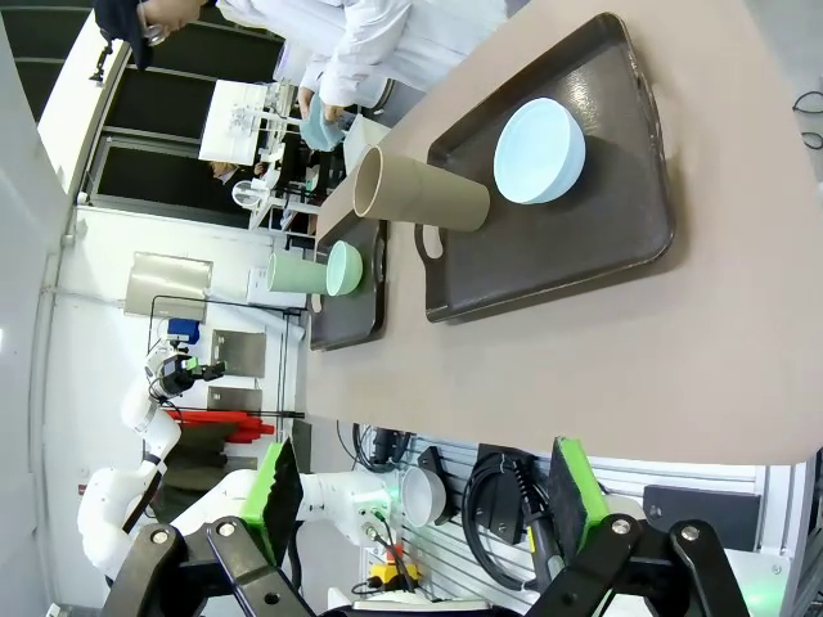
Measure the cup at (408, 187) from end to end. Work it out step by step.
Actual size ~ 17.4 cm
Endpoints: (355, 180), (489, 198)
Apparent size = sqrt((489 - 355)**2 + (198 - 180)**2) = 135 px
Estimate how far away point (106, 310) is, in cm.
353.7
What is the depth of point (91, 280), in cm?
348.1
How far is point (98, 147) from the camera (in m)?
3.45
